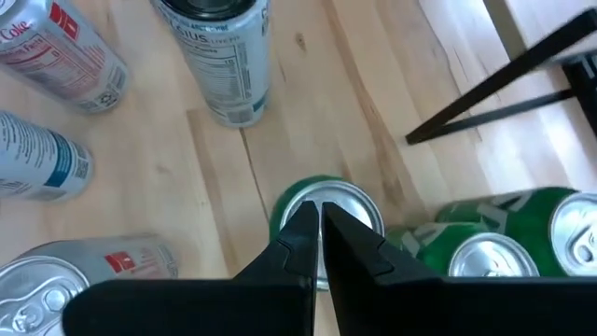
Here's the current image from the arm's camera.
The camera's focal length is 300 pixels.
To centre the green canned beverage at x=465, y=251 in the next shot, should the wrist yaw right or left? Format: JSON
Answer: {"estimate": "right"}
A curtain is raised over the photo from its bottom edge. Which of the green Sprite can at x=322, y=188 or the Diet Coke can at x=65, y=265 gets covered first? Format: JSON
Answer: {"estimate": "the Diet Coke can"}
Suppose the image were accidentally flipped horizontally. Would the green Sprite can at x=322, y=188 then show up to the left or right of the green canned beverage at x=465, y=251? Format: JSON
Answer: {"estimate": "right"}
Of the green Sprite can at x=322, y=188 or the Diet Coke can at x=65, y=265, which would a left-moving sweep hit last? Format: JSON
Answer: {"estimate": "the Diet Coke can"}
